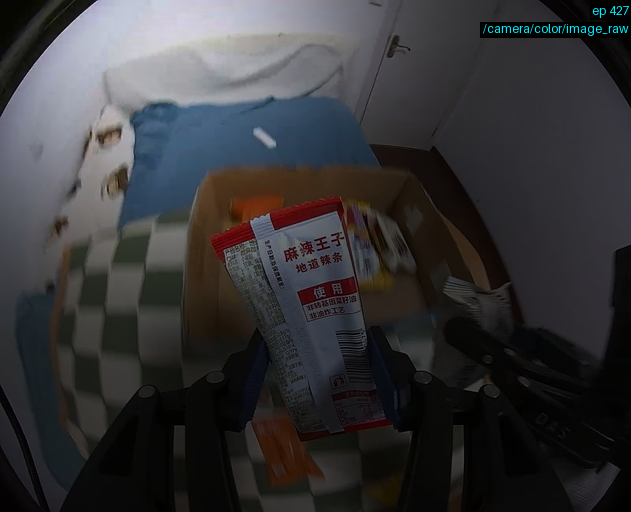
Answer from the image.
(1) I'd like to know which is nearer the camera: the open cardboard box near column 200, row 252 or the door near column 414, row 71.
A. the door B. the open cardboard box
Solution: B
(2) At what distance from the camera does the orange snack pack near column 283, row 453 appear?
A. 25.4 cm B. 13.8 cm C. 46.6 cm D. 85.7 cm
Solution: A
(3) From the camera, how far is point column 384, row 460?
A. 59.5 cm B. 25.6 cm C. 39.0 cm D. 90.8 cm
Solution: B
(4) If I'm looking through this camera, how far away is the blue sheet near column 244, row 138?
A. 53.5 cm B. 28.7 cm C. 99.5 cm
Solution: C
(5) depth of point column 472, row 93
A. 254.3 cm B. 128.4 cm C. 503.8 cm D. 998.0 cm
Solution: B
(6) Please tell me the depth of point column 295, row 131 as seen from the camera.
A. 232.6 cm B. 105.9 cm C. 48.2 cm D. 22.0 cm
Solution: B
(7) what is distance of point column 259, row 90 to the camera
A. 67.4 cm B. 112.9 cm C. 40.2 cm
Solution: B
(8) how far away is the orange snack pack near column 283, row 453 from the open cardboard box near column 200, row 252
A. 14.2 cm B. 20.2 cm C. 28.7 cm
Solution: C
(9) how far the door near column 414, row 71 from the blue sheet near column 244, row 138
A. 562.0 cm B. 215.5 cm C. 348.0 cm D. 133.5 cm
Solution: D
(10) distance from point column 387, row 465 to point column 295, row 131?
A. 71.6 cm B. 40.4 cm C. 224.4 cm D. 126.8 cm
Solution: D
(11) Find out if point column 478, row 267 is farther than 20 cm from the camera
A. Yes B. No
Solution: A
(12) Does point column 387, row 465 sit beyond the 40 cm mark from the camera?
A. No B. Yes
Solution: A
